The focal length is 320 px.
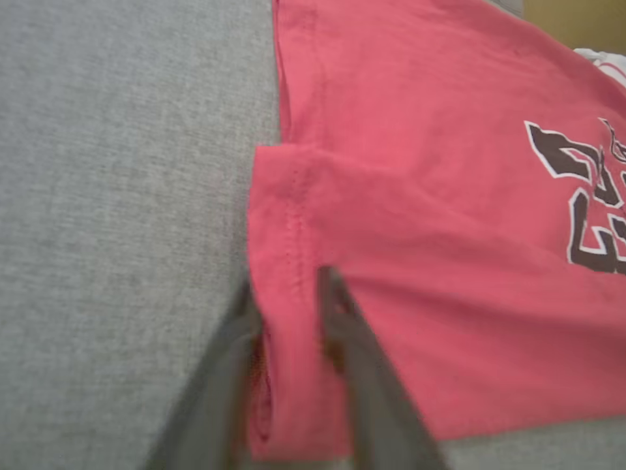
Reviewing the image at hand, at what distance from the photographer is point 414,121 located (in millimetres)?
144

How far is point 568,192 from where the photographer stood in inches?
6.36

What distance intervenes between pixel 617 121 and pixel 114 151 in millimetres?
333

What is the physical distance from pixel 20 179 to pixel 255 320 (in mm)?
71

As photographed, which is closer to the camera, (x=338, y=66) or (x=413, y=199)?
(x=413, y=199)

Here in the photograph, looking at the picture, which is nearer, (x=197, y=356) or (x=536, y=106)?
(x=197, y=356)

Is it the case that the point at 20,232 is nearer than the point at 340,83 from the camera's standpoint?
Yes

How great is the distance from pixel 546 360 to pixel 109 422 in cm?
15.1

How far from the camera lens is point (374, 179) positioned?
10.8 cm

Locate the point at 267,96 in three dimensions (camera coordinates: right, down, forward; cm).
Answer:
(-1.7, -5.2, 12.0)

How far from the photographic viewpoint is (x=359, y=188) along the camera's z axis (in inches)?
4.19

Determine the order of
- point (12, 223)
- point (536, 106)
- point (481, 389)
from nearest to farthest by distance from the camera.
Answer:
point (12, 223)
point (481, 389)
point (536, 106)

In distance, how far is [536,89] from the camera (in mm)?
209

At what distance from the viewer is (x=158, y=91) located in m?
0.102

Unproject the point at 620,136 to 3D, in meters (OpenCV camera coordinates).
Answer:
(0.226, -0.073, 0.240)

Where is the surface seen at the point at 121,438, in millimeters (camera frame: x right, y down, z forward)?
(-45, 48, 69)

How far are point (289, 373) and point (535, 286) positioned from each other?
0.104 meters

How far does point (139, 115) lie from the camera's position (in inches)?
3.80

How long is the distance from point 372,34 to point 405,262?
117mm

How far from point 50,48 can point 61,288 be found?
77mm

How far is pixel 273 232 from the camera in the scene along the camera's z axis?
0.096m

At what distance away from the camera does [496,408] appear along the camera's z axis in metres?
0.111

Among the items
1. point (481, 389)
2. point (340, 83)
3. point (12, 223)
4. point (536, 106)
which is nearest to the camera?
point (12, 223)
